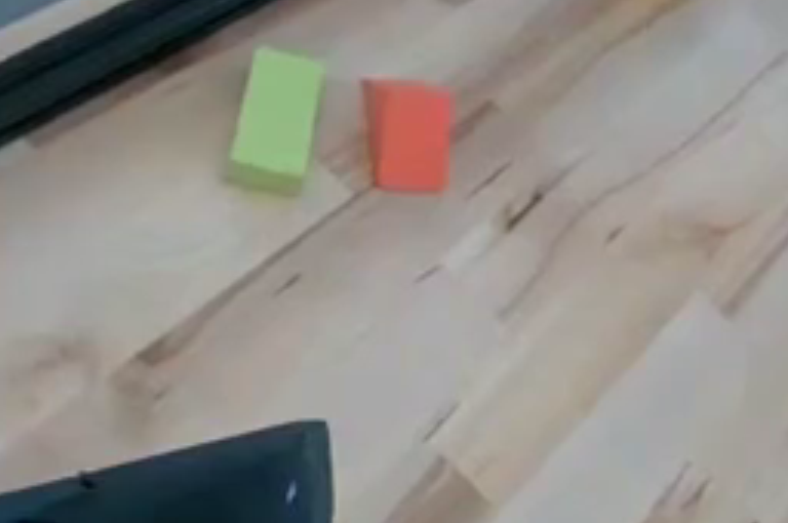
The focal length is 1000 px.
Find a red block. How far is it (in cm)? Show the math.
Position in the image: (407, 133)
Endpoints: (402, 188), (409, 81)
Size in pixels = √((409 − 402)² + (188 − 81)²) = 107 px
True size ≈ 4.8 cm
Distance from the camera = focal length × true size / size in pixels = 1000 × 4.8 / 107 = 44.9 cm
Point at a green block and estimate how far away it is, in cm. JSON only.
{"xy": [275, 121], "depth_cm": 40.1}
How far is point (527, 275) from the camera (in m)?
0.43
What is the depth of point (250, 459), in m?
0.09
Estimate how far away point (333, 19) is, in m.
0.46
